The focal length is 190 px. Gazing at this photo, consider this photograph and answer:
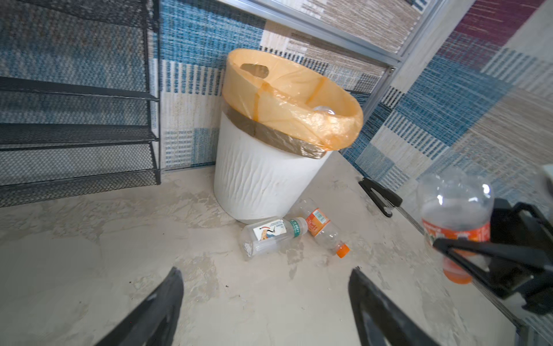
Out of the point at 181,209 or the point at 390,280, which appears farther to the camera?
the point at 390,280

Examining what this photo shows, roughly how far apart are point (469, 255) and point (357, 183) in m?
0.54

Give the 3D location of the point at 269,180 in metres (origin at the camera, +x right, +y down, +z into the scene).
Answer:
(0.006, 0.023, 0.357)

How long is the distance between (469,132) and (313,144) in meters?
0.62

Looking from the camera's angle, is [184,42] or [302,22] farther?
[302,22]

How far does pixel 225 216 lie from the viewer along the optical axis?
45.9cm

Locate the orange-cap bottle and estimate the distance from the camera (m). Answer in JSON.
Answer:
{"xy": [321, 229], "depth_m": 0.461}

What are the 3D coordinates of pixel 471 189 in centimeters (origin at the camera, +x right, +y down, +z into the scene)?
(23.2, 2.3, 21.7)

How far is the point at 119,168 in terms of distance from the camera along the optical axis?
0.43m

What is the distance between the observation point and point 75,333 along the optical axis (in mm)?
260

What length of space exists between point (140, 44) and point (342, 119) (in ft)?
1.18

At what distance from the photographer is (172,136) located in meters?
0.47

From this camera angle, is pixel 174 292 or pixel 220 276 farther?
pixel 220 276

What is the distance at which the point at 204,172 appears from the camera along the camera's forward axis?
0.54 m

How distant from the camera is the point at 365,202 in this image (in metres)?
0.68

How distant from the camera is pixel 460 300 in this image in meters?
0.51

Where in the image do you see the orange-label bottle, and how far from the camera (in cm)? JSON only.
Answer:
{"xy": [454, 206], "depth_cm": 22.0}

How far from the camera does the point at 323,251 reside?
1.568ft

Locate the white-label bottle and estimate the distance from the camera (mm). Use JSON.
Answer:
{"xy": [274, 236], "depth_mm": 390}

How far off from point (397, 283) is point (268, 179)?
431 millimetres
